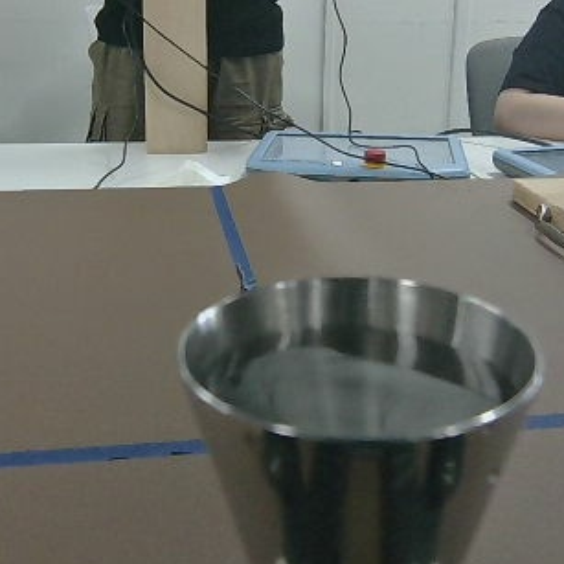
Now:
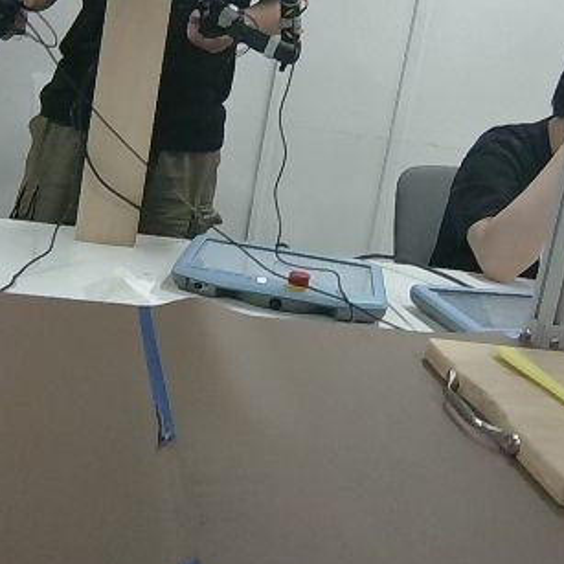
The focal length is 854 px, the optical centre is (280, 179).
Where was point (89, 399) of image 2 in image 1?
[168, 266]
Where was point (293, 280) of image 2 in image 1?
[369, 158]
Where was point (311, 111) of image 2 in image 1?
[369, 5]
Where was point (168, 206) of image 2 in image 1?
[237, 114]
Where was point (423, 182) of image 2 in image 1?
[494, 55]
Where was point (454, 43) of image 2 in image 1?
out of view
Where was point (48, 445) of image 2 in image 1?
[131, 307]
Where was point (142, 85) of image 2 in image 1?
out of view
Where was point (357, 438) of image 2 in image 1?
[448, 273]
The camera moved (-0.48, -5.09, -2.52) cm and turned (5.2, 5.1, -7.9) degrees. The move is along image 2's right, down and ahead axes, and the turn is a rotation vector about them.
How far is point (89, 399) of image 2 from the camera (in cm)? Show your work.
Same point in image 1: (168, 266)
Lens distortion: small
With the camera's turn undone = (168, 266) rotated by (-5.2, -5.1, 7.9) degrees = (71, 325)
Shift in y = 325 - 399 = -74 px
Pixels from centre = 325 - 179 = 146 px
Depth = (focal length * move down - pixels from centre * move ahead) / shift = (854 * (-5.09) - 146 * (-2.52)) / (-74) = (-4346.86 - (-367.92)) / (-74) = -3978.94 / (-74) = 53.8 cm
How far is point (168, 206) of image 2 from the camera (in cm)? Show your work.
Same point in image 1: (237, 114)
Lens distortion: small
With the camera's turn undone = (237, 114) rotated by (-5.2, -5.1, 7.9) degrees = (165, 181)
Shift in y = 181 - 206 = -25 px
Pixels from centre = 181 - 179 = 2 px
Depth = (focal length * move down - pixels from centre * move ahead) / shift = (854 * (-5.09) - 2 * (-2.52)) / (-25) = (-4346.86 - (-5.04)) / (-25) = -4341.82 / (-25) = 173.7 cm
